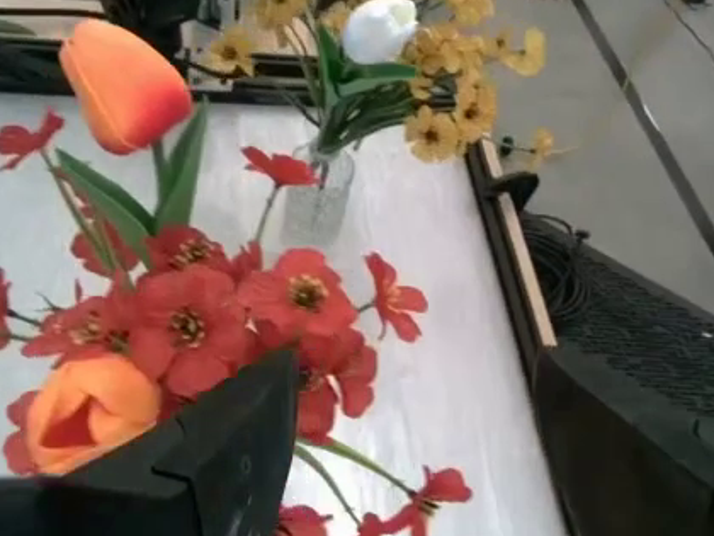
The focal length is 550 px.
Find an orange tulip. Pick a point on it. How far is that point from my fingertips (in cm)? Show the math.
Where the fingertips would meet: pixel (422, 372), depth ≈ 10.9 cm
Orange tulip: pixel (131, 89), depth ≈ 17.8 cm
Forward = object depth - fingertip depth = 17.8 - 10.9 = 6.9 cm
Right of the fingertips ≈ -8.8 cm
Down from the fingertips ≈ -8.0 cm
Total distance = √(forward² + right² + down²) = √(6.9² + (-8.8)² + (-8.0)²) = 13.7 cm
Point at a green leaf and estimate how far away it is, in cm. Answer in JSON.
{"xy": [113, 201], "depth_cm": 20.7}
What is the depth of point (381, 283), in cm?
20.2
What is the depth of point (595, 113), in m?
2.184
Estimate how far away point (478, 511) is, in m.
0.467
